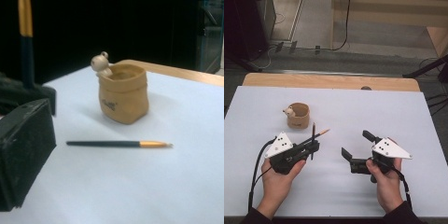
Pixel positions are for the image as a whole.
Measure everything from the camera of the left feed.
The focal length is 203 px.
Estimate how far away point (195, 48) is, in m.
1.440
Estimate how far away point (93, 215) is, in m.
0.198
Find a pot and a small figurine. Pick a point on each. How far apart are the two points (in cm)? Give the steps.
Pot: at (123, 93), depth ≈ 29.5 cm
Small figurine: at (101, 63), depth ≈ 30.1 cm
Difference across the image ≈ 5.6 cm
Depth difference = 30.1 − 29.5 = 0.6 cm
Distance = √(difference across the image² + depth difference²) = √(5.6² + 0.6²) = 5.6 cm
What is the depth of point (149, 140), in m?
0.285
